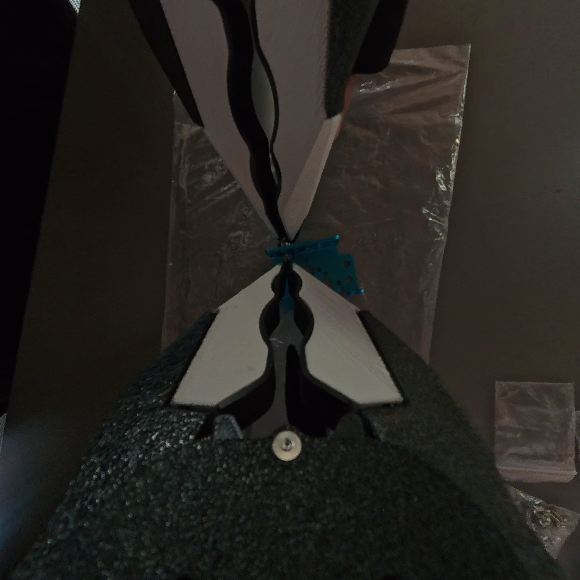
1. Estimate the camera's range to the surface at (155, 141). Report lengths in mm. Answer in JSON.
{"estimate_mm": 167}
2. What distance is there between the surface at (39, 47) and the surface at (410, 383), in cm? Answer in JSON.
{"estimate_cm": 28.1}
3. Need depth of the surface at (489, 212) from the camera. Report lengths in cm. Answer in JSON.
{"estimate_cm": 14.1}
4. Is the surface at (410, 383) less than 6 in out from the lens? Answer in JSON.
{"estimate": true}
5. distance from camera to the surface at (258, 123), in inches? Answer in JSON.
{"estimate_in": 4.4}
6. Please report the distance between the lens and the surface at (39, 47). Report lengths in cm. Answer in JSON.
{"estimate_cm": 15.6}
